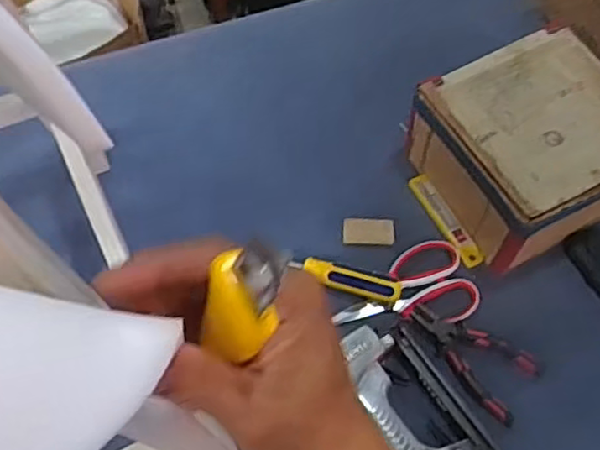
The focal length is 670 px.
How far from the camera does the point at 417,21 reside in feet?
3.500

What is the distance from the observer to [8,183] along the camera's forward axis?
32.02 inches

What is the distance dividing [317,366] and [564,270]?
594 millimetres

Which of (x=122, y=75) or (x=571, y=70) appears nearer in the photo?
(x=571, y=70)

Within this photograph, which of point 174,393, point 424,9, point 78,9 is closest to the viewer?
point 174,393

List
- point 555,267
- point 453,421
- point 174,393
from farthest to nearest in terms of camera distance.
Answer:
point 555,267 → point 453,421 → point 174,393

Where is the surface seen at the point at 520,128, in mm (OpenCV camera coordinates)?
(249, -110, 744)

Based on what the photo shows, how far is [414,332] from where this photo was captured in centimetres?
73.3

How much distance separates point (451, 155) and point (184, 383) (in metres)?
0.565

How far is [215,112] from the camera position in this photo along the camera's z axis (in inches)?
35.24

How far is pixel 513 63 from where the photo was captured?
0.787m

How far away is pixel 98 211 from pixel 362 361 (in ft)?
1.011

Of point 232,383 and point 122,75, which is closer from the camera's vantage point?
point 232,383

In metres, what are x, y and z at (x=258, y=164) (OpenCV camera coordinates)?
(-0.052, -0.076, 0.833)

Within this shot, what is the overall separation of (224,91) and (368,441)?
693mm

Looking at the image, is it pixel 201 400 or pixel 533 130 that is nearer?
pixel 201 400

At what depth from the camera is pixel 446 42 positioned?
1.023 meters

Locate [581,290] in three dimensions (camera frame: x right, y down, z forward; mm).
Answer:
(332, 78, 774)

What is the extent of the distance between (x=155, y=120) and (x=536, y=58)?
48.8cm

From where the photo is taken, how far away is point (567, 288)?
2.565ft

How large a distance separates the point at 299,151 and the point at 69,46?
93.1 cm

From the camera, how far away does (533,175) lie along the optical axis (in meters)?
0.710

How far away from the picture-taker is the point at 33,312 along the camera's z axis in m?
0.197
